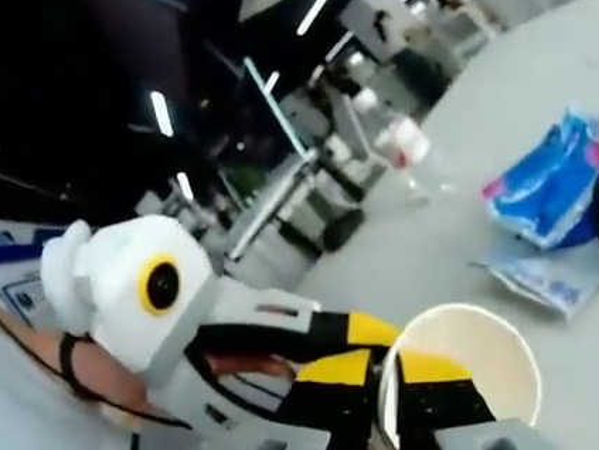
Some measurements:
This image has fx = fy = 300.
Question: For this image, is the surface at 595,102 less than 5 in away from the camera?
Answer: No.

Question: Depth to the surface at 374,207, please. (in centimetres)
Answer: The surface at 374,207 sits about 53.9 cm away.

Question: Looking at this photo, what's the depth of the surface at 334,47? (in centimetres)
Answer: Close to 384.4 cm.

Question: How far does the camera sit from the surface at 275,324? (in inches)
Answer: Roughly 6.2 in from the viewpoint.

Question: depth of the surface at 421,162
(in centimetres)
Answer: Somewhere near 35.4 cm.

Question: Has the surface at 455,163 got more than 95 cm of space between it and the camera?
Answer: No.

